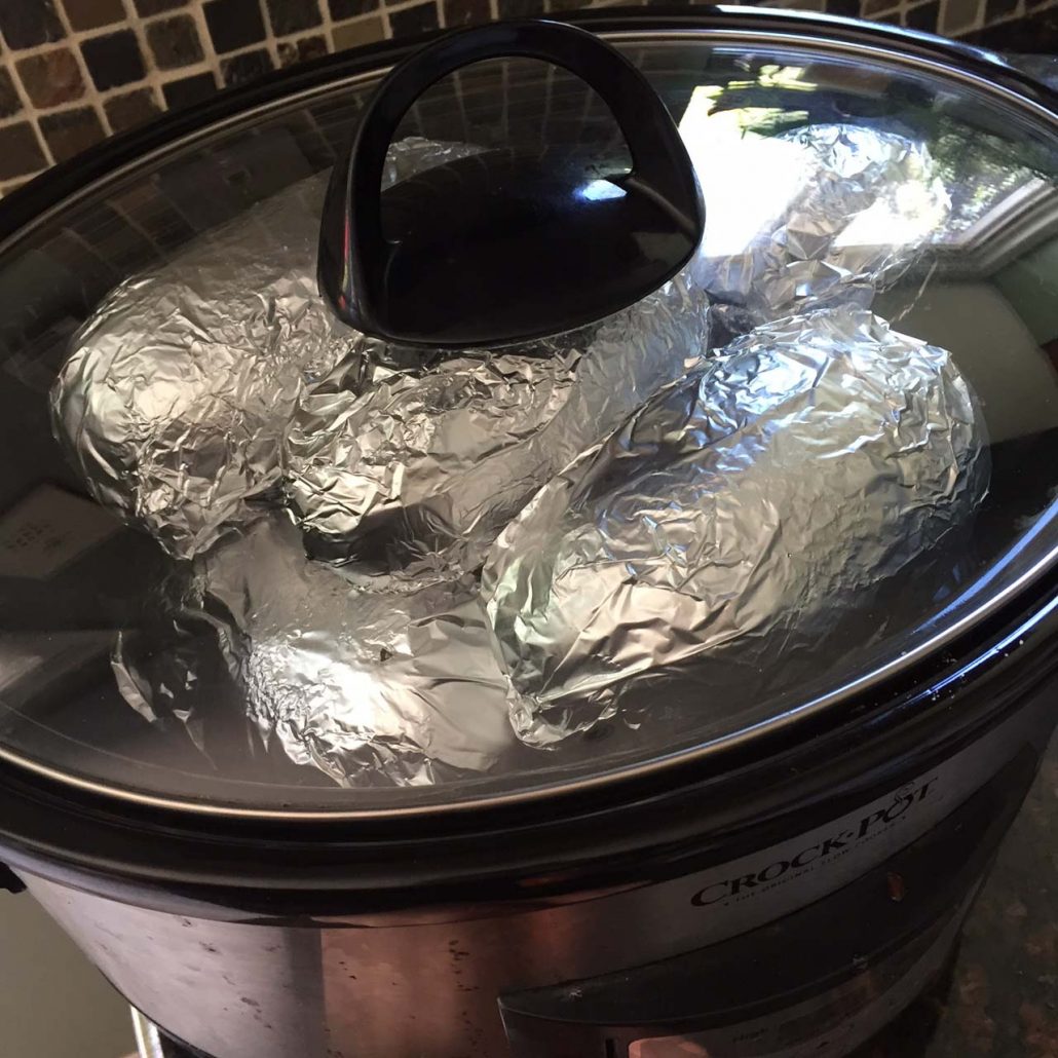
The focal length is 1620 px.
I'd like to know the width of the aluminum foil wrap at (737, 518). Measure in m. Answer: Approx. 0.069m
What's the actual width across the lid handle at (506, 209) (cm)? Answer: Approx. 9.2cm
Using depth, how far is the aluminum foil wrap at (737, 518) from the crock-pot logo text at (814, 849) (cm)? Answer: Approx. 7.3cm
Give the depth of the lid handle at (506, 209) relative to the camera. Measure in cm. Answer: Approx. 39.3cm
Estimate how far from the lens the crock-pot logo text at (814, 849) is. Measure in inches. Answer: Approx. 13.5in
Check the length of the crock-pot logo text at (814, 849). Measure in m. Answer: Approx. 0.057m
